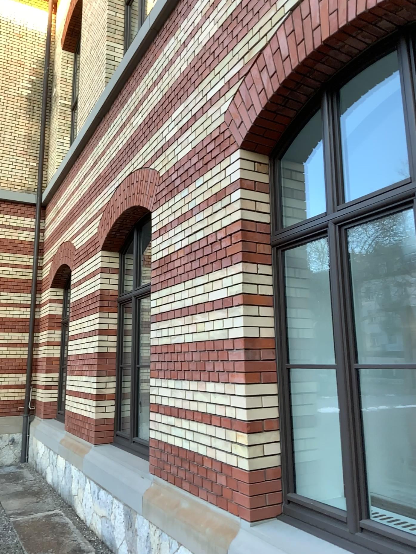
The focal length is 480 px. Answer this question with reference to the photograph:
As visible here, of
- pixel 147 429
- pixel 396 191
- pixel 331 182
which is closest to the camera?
pixel 396 191

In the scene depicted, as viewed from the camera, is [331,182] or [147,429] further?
[147,429]

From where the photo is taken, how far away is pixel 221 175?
3.36 m

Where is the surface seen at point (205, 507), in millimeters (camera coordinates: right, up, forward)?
(-17, -1528, 3179)

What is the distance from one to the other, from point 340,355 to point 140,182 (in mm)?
3132

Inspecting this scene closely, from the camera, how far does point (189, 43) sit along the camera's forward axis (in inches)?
158

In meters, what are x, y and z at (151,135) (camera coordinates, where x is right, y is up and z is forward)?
(-0.56, 1.41, 4.71)

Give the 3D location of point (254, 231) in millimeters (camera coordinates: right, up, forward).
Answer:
(305, 295, 3088)

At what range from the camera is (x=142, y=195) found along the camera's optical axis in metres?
4.87

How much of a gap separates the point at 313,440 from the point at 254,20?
9.23 ft

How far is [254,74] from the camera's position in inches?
121

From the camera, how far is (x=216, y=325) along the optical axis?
3267mm

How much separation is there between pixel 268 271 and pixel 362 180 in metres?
1.20

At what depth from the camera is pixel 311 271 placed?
3.42 metres

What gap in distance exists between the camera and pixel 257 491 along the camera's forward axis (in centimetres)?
279

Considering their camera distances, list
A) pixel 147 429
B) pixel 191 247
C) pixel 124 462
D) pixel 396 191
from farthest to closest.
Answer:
pixel 124 462, pixel 147 429, pixel 191 247, pixel 396 191

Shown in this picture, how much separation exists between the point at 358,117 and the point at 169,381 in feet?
8.08

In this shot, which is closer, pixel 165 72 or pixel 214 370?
pixel 214 370

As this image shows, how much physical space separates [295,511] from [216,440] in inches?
26.6

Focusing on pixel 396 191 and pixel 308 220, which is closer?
pixel 396 191

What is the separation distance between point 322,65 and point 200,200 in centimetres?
132

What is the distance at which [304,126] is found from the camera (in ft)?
10.1

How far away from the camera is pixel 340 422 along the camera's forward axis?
99.3 inches
